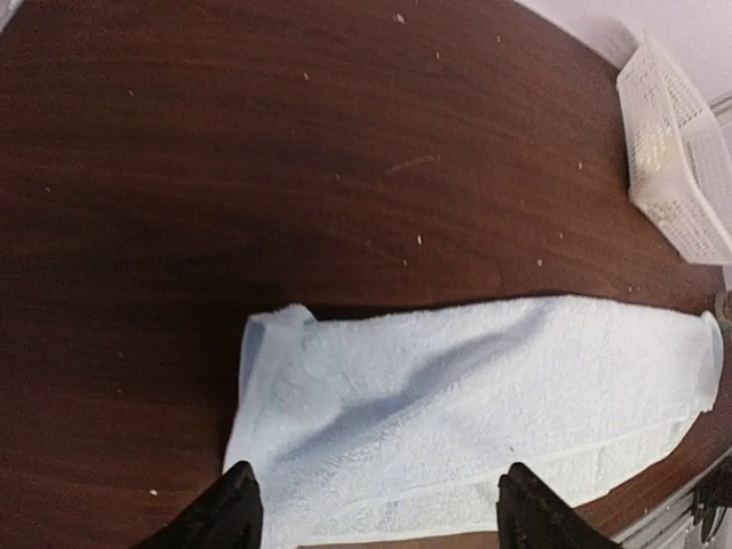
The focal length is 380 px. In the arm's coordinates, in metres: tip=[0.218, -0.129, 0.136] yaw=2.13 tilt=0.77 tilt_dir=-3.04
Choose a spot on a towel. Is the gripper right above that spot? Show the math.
Towel: pixel (380, 428)
Spot straight below the gripper: (291, 429)
Error right in the picture ≈ 0.054 m
Error up in the picture ≈ 0.000 m
Picture right, in the arm's axes = (cos(yaw), sin(yaw)) = (cos(2.13), sin(2.13)) = (-0.531, 0.848)
Picture up, in the arm's axes = (-sin(yaw), cos(yaw)) = (-0.848, -0.531)
Move = error right · picture right + error up · picture up = 0.054 · (-0.531, 0.848) + 0.000 · (-0.848, -0.531) = (-0.029, 0.046) m
Goal = tip + move = (0.218, -0.129) + (-0.029, 0.046) = (0.189, -0.083) m
Distance to move = √((-0.029)² + 0.046²) = 0.054 m
Lined up (within 0.02 m)? 0.054 ≥ 0.02, so no
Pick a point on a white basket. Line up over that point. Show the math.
White basket: pixel (679, 162)
Spot straight below the gripper: (291, 429)
Error right in the picture ≈ 0.369 m
Error up in the picture ≈ 0.240 m
Picture right, in the arm's axes = (cos(yaw), sin(yaw)) = (cos(2.13), sin(2.13)) = (-0.531, 0.848)
Picture up, in the arm's axes = (-sin(yaw), cos(yaw)) = (-0.848, -0.531)
Move = error right · picture right + error up · picture up = 0.369 · (-0.531, 0.848) + 0.240 · (-0.848, -0.531) = (-0.399, 0.185) m
Goal = tip + move = (0.218, -0.129) + (-0.399, 0.185) = (-0.181, 0.056) m
Distance to move = √((-0.399)² + 0.185²) = 0.440 m
Lined up already (within 0.02 m)? 0.440 ≥ 0.02, so no
